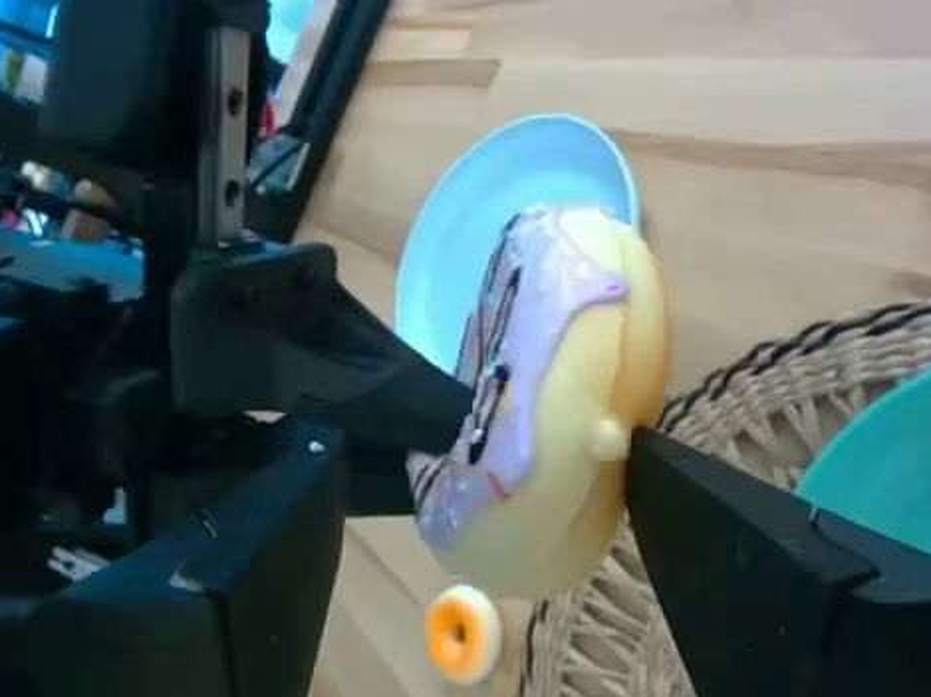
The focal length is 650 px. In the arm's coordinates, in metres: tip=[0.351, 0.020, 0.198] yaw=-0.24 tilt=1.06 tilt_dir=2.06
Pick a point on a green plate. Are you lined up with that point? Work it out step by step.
Green plate: at (902, 473)
Where the gripper would land if lowered straight down: (887, 530)
Error right in the image ≈ 0.013 m
Error up in the image ≈ 0.017 m
Image right, in the arm's axes = (cos(yaw), sin(yaw)) = (cos(-0.24), sin(-0.24)) = (0.971, -0.238)
Image up, in the arm's axes = (-sin(yaw), cos(yaw)) = (0.238, 0.971)
Move = error right · image right + error up · image up = 0.013 · (0.971, -0.238) + 0.017 · (0.238, 0.971) = (0.017, 0.013) m
New position = tip + move = (0.351, 0.020) + (0.017, 0.013) = (0.368, 0.033) m
Length of the move = √(0.017² + 0.013²) = 0.021 m
Lined up (within 0.02 m)? 0.021 ≥ 0.02, so no
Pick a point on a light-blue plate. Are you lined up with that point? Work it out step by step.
Light-blue plate: at (548, 159)
Where the gripper would land if lowered straight down: (887, 530)
Error right in the image ≈ -0.131 m
Error up in the image ≈ 0.227 m
Image right, in the arm's axes = (cos(yaw), sin(yaw)) = (cos(-0.24), sin(-0.24)) = (0.971, -0.238)
Image up, in the arm's axes = (-sin(yaw), cos(yaw)) = (0.238, 0.971)
Move = error right · image right + error up · image up = -0.131 · (0.971, -0.238) + 0.227 · (0.238, 0.971) = (-0.073, 0.252) m
New position = tip + move = (0.351, 0.020) + (-0.073, 0.252) = (0.278, 0.272) m
Length of the move = √((-0.073)² + 0.252²) = 0.262 m
Lined up (within 0.02 m)? 0.262 ≥ 0.02, so no
